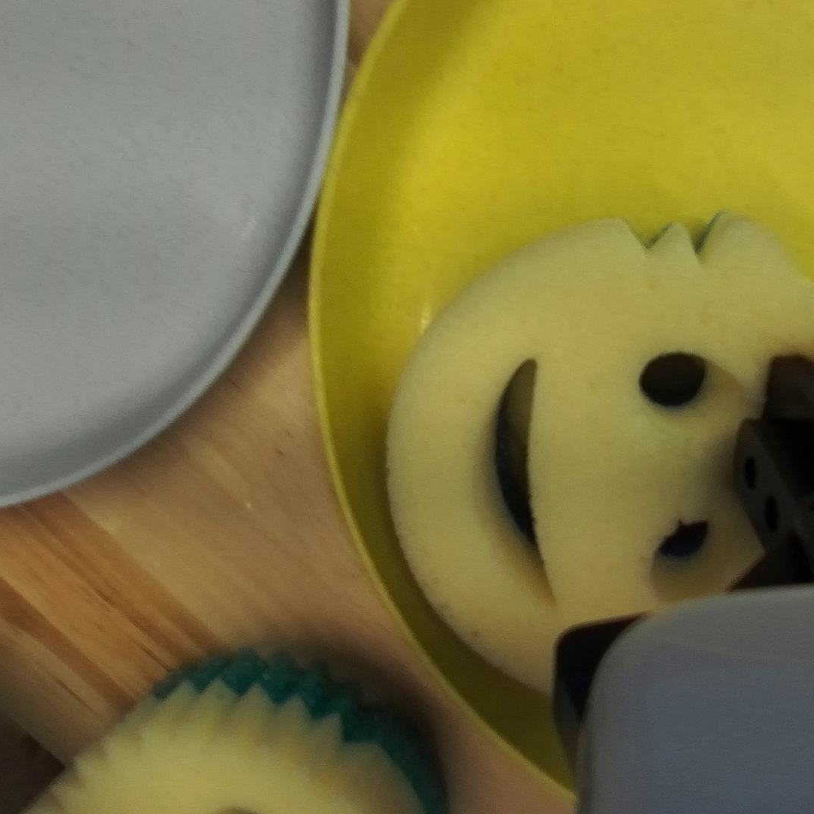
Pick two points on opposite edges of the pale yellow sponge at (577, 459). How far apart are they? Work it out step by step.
Real span ~ 10.6 cm
Edges: (441, 616), (772, 236)
Span in the image = sqrt((772 - 441)**2 + (616 - 236)**2) = 504 px
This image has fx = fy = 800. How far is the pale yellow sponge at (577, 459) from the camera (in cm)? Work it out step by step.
Distance from the camera = focal length * real span / span in the image = 800 * 10.6 / 504 = 16.8 cm
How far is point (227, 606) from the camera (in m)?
0.225
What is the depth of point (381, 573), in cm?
19.0
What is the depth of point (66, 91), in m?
0.197
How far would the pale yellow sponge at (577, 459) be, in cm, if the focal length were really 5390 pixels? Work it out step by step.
Distance from the camera = focal length * real span / span in the image = 5390 * 10.6 / 504 = 113.4 cm
